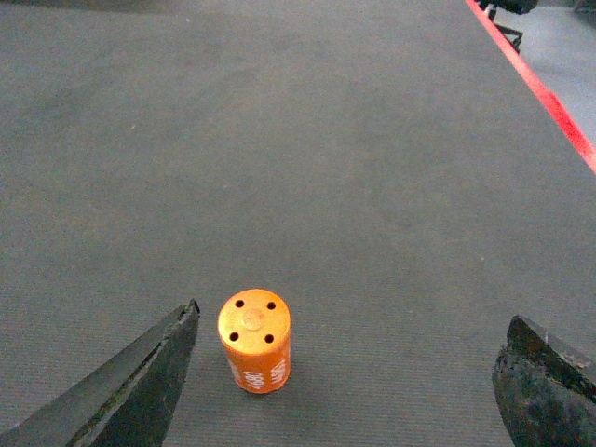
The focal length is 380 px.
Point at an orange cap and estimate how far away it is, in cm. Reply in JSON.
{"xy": [253, 340], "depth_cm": 22.2}
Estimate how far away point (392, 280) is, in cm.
35.3
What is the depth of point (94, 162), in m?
0.455
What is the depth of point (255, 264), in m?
0.358
